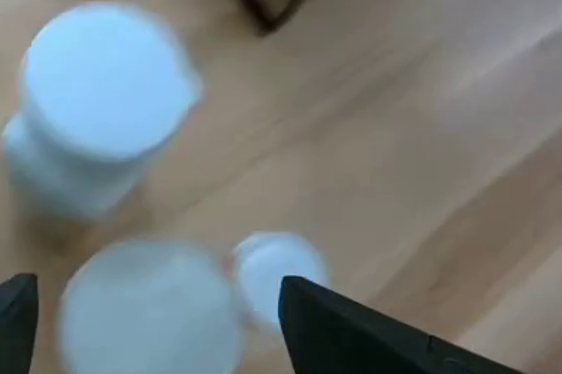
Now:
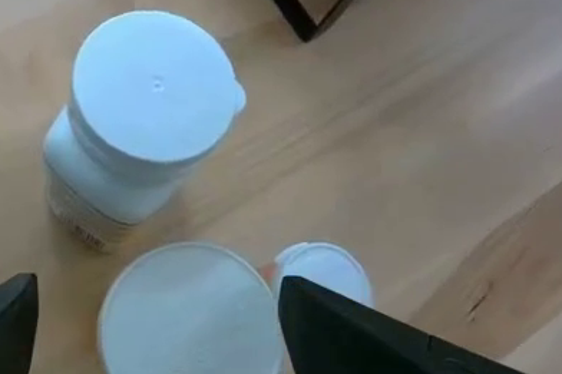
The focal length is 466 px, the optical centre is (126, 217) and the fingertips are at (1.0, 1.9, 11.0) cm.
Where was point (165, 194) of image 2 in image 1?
[121, 189]
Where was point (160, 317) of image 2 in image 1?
[118, 310]
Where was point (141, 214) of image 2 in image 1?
[98, 209]
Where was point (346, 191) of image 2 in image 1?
[306, 182]
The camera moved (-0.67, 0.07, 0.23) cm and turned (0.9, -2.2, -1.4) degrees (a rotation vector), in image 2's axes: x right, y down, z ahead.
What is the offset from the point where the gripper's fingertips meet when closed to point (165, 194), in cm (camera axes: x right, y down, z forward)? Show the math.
Match in image 1: (121, 189)
Lens distortion: small
Without the rotation = (121, 189) rotated by (-0.9, 2.2, 1.4) degrees = (139, 196)
Disparity in x = 139 − 165 = -26 px
Pixels from centre = 139 − 126 = 13 px
Depth = (focal length × move right − pixels from centre × move ahead) ÷ disparity = (466 × (-0.67) − 13 × 0.23) ÷ (-26) = (-312.22 − 2.99) ÷ (-26) = -315.21 ÷ (-26) = 12.1 cm
Right of the camera = (x − centre x) × depth ÷ focal length = (165 − 126) × 12.1 ÷ 466 = 1.0 cm
Down from the camera = (y − centre y) × depth ÷ focal length = (194 − 217) × 12.1 ÷ 466 = -0.6 cm
From the fingertips = (right, down, depth) − fingertips = (1.0, -0.6, 12.1) − (1.0, 1.9, 11.0) = (0.0, -2.5, 1.1) cm
Would closing now pinch that exact spot? no
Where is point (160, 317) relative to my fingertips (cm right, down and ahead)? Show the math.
Match in image 1: (118, 310)
Lens distortion: small
Without the rotation = (118, 310) rotated by (-0.9, 2.2, 1.4) degrees = (134, 318)
Disparity in x = 134 − 160 = -26 px
Pixels from centre = 134 − 126 = 8 px
Depth = (focal length × move right − pixels from centre × move ahead) ÷ disparity = (466 × (-0.67) − 8 × 0.23) ÷ (-26) = (-312.22 − 1.84) ÷ (-26) = -314.06 ÷ (-26) = 12.1 cm
Right of the camera = (x − centre x) × depth ÷ focal length = (160 − 126) × 12.1 ÷ 466 = 0.9 cm
Down from the camera = (y − centre y) × depth ÷ focal length = (317 − 217) × 12.1 ÷ 466 = 2.6 cm
From the fingertips = (right, down, depth) − fingertips = (0.9, 2.6, 12.1) − (1.0, 1.9, 11.0) = (-0.1, 0.7, 1.1) cm
Would closing now pinch that exact spot? maybe
